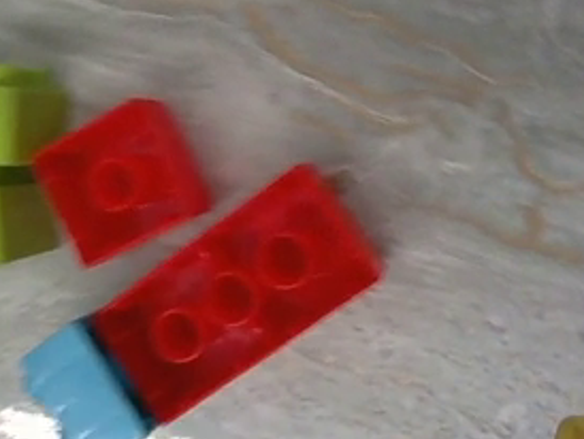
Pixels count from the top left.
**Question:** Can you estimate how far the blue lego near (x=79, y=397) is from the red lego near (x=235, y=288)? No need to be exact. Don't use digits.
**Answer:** four centimetres

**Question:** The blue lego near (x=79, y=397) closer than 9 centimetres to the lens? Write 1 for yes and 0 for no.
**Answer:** 0

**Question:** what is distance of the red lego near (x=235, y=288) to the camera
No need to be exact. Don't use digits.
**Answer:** twenty centimetres

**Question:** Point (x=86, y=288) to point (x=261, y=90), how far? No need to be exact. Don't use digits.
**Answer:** seven centimetres

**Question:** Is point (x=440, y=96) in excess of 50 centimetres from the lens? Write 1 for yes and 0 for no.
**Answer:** 0

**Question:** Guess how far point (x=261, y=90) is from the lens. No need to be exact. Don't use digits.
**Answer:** twenty-one centimetres

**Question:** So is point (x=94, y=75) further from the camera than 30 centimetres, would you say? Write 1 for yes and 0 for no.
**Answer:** 0

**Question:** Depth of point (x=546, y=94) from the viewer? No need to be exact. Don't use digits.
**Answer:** twenty centimetres

